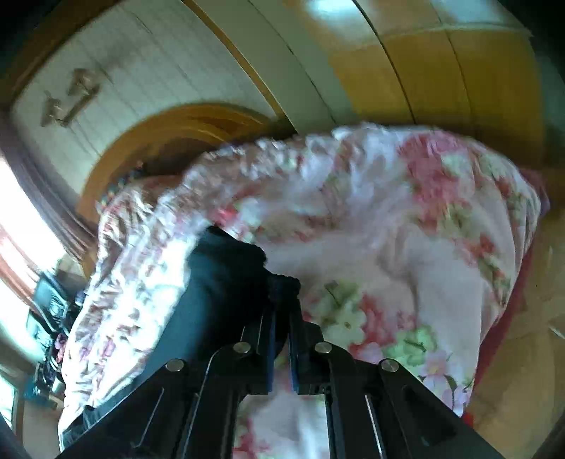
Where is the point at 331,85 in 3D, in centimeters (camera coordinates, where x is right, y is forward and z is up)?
(32.5, 107.3, 102.0)

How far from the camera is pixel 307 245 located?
236 millimetres

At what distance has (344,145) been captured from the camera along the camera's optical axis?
1.333 feet

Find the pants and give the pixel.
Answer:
(226, 268)

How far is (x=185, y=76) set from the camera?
132.4 centimetres

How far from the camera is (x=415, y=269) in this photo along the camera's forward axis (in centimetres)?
14.9

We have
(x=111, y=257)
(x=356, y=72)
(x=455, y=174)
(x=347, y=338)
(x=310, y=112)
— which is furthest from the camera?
(x=310, y=112)

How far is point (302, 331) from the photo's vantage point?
92mm

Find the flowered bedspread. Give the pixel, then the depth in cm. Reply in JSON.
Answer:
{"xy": [406, 254], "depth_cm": 16.4}

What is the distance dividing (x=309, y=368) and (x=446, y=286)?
12.1cm

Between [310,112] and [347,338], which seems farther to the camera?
[310,112]

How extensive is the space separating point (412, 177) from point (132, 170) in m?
1.842

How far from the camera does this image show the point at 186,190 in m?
0.692

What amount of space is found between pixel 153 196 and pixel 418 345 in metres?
1.499

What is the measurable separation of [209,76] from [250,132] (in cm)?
70.2

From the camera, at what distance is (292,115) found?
118.7cm

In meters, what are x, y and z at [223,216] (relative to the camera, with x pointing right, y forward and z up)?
(-0.113, 0.416, 0.058)

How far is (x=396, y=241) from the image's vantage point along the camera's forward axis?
0.587ft

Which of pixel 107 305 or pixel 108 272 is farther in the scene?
pixel 108 272
